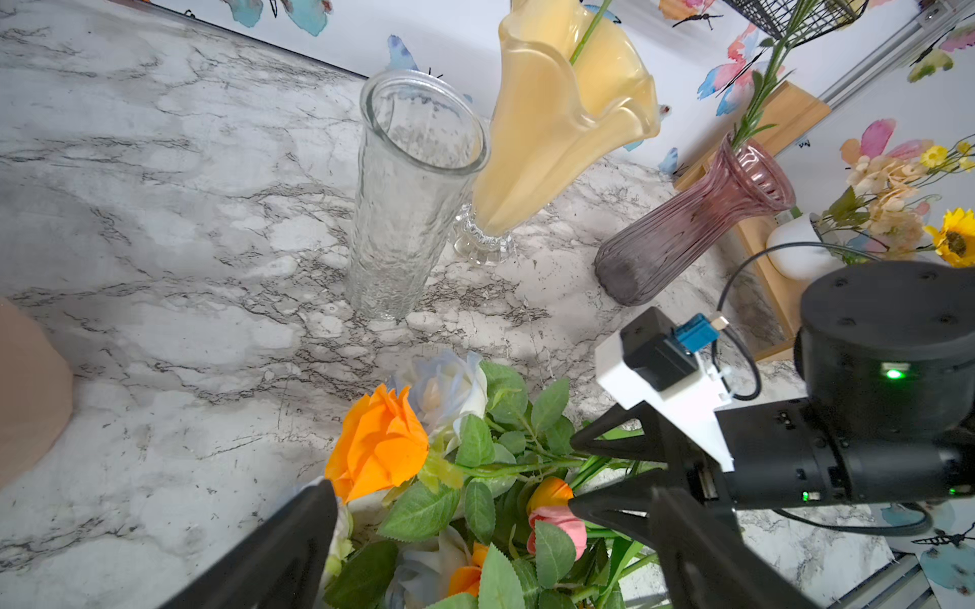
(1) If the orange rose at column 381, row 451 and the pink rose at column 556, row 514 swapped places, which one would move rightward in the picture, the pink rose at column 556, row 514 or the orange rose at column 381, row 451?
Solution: the orange rose
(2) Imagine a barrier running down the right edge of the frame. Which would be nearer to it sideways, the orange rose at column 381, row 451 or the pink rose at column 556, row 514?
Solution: the pink rose
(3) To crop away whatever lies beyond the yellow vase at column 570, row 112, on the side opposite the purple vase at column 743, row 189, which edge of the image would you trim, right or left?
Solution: left
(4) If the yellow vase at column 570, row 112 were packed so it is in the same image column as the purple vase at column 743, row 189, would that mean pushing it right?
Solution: yes
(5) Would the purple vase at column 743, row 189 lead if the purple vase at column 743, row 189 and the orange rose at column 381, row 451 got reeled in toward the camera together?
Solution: no
